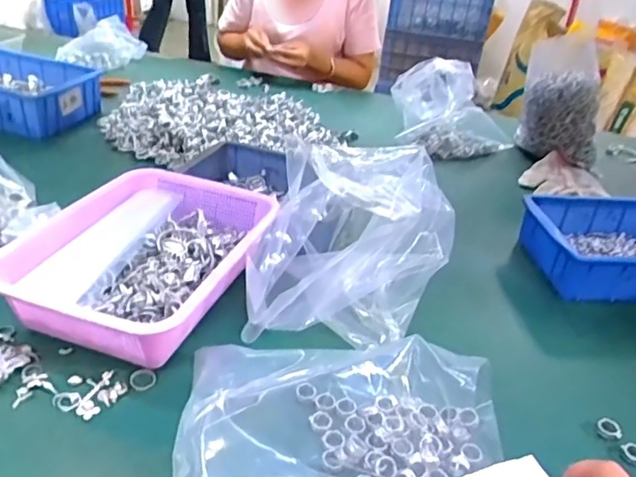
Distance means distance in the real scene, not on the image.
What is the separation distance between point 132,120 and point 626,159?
0.946 metres

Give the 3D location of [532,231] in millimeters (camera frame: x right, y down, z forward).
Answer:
(296, -10, 783)

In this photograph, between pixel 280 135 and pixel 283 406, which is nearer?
pixel 283 406

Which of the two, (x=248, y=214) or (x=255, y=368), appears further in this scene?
(x=248, y=214)

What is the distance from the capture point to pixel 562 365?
2.122 feet

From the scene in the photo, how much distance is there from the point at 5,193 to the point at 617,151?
1.055 meters

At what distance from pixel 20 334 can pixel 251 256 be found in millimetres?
252

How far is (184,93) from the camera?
1.210 m

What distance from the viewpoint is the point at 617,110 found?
1.851 metres

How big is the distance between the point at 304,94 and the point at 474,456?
99.1cm

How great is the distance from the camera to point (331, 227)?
723mm

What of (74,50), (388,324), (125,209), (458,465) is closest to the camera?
(458,465)

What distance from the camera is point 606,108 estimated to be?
1863 millimetres

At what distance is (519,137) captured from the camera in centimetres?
111.3

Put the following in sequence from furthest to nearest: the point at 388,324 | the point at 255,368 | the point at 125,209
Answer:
1. the point at 125,209
2. the point at 388,324
3. the point at 255,368

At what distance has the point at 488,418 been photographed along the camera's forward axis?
0.538 m

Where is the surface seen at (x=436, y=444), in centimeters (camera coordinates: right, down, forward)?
(10.6, 18.4, 50.6)

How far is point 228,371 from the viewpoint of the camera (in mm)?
537

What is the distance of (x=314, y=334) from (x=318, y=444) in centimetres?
15.4

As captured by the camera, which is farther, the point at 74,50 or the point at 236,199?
the point at 74,50

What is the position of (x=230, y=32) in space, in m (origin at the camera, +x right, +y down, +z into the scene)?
(-0.225, -0.530, 1.459)

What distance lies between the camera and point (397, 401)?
543mm

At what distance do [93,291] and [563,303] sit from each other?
0.576 metres
